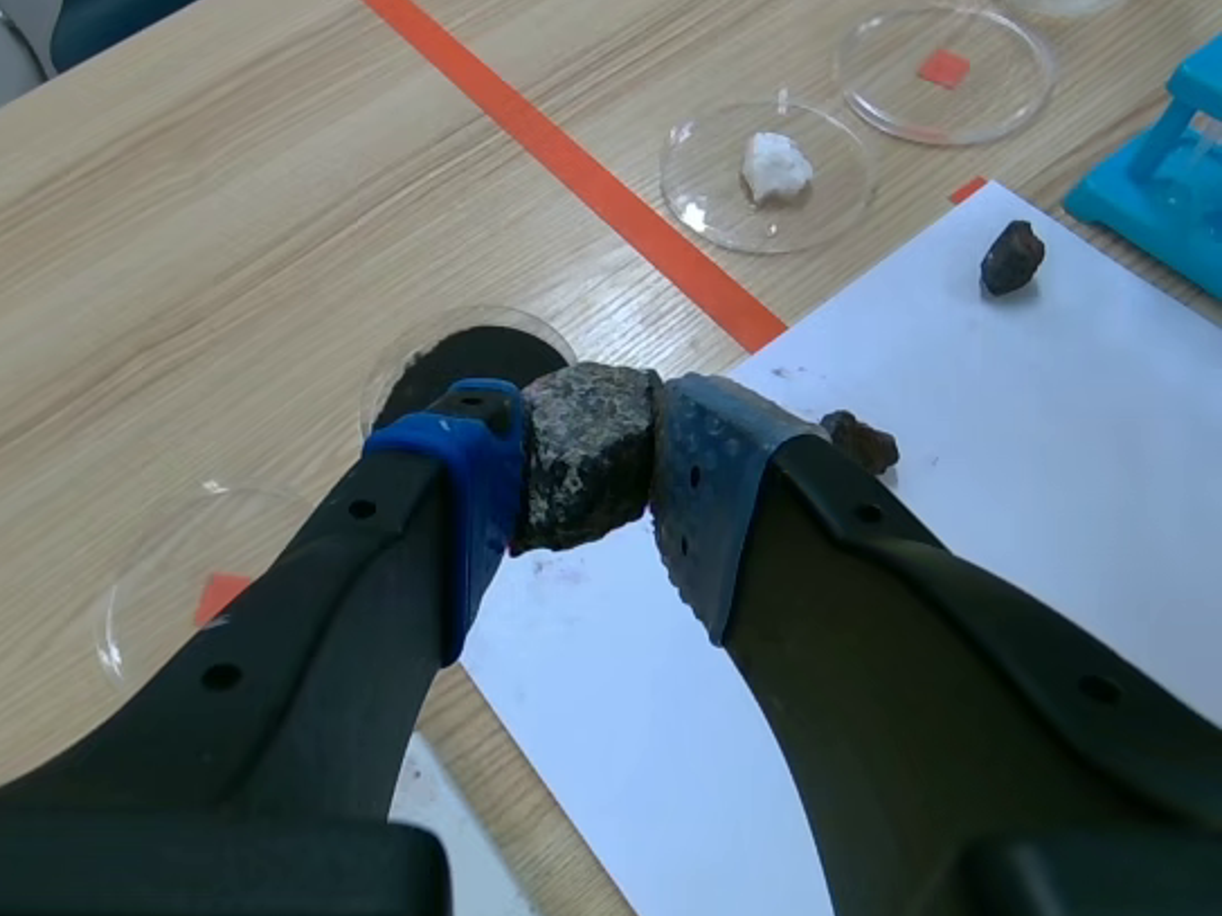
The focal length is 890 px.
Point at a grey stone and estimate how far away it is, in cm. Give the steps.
Position in the image: (590, 453)
Opposite edges: (582, 542), (593, 363)
Apparent span = √((593 − 582)² + (542 − 363)²) = 179 px
Real span ≈ 3.0 cm
Depth = focal length × real span ÷ apparent span = 890 × 3.0 ÷ 179 = 14.9 cm
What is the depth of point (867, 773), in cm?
9.5
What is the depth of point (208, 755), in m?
0.069
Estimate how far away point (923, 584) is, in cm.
8.6
